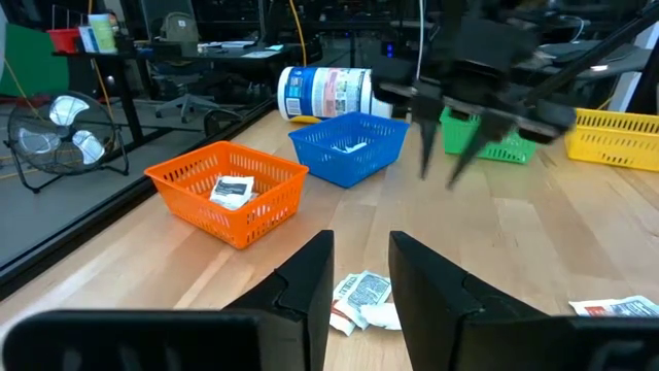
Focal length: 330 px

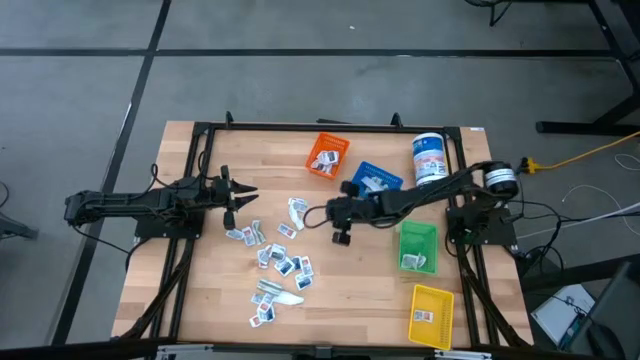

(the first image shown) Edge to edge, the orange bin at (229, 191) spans 17.2 cm.
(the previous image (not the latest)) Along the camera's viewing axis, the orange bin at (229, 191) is 38.6 cm out.
